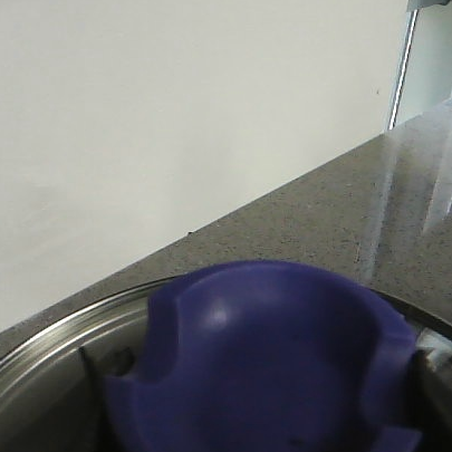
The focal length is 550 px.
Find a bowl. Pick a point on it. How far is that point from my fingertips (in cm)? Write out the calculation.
Where the fingertips would meet: pixel (262, 388), depth ≈ 11.6 cm
Bowl: pixel (259, 400), depth ≈ 10.9 cm
Forward = object depth - fingertip depth = 10.9 - 11.6 = -0.7 cm
Right of the fingertips ≈ 0.0 cm
Down from the fingertips ≈ 0.0 cm
Straight-line distance = √(forward² + right² + down²) = √((-0.7)² + 0.0² + 0.0²) = 0.7 cm
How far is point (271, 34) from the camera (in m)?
0.481
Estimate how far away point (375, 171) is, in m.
0.636
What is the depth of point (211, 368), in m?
0.112
